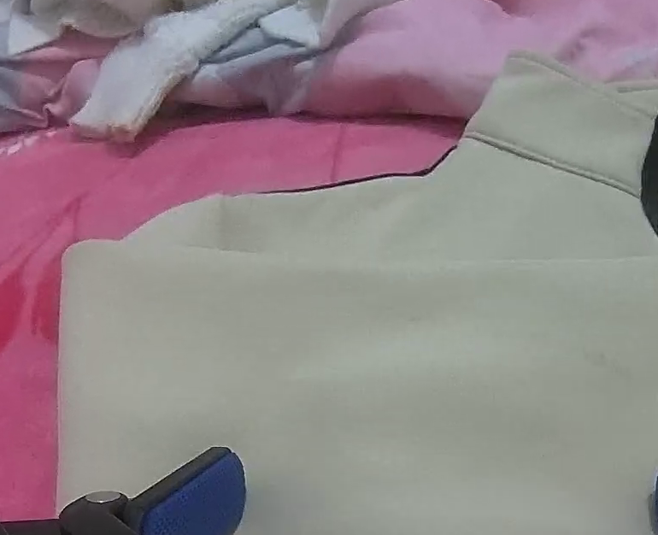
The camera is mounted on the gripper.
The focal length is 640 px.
Depth ordering question: the surface at [176, 451] in front of the surface at [359, 58] relative to the camera? Return a boolean.
true
Depth ordering question: the surface at [163, 255] in front of the surface at [619, 502] relative to the camera? Return a boolean.
false
Depth ordering question: the surface at [224, 329] in front of the surface at [401, 252] relative to the camera? Return a boolean.
true
Is the surface at [99, 136] less than 300 millimetres from the camera? Return a boolean.
false
Tell me the distance between the surface at [224, 329] and the surface at [359, 58]. Give it in millimetres. Roughly is fine.
215 millimetres
